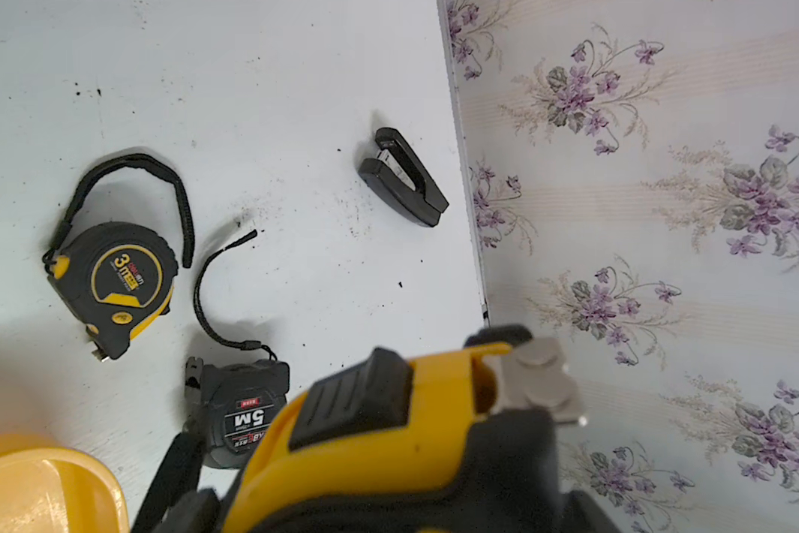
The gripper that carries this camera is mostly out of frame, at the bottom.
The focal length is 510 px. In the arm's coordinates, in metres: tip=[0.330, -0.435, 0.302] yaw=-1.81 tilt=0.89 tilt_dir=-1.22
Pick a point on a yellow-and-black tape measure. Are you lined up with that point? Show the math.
Yellow-and-black tape measure: pixel (382, 456)
Where the gripper would land if it went straight down: (395, 516)
Error right in the picture ≈ -0.015 m
Error up in the picture ≈ 0.019 m
Picture right, in the arm's axes = (cos(yaw), sin(yaw)) = (cos(-1.81), sin(-1.81)) = (-0.237, -0.972)
Picture up, in the arm's axes = (-sin(yaw), cos(yaw)) = (0.972, -0.237)
Move = error right · picture right + error up · picture up = -0.015 · (-0.237, -0.972) + 0.019 · (0.972, -0.237) = (0.022, 0.010) m
Target = tip + move = (0.330, -0.435) + (0.022, 0.010) = (0.352, -0.425) m
Distance to move = √(0.022² + 0.010²) = 0.024 m
Lined up (within 0.02 m)? 0.024 ≥ 0.02, so no
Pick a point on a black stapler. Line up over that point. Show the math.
Black stapler: pixel (404, 177)
Where the gripper would land if it went straight down: (395, 516)
Error right in the picture ≈ 0.292 m
Error up in the picture ≈ 0.089 m
Picture right, in the arm's axes = (cos(yaw), sin(yaw)) = (cos(-1.81), sin(-1.81)) = (-0.237, -0.972)
Picture up, in the arm's axes = (-sin(yaw), cos(yaw)) = (0.972, -0.237)
Move = error right · picture right + error up · picture up = 0.292 · (-0.237, -0.972) + 0.089 · (0.972, -0.237) = (0.017, -0.305) m
Target = tip + move = (0.330, -0.435) + (0.017, -0.305) = (0.347, -0.740) m
Distance to move = √(0.017² + (-0.305)²) = 0.305 m
Lined up before the move (within 0.02 m)? 0.305 ≥ 0.02, so no
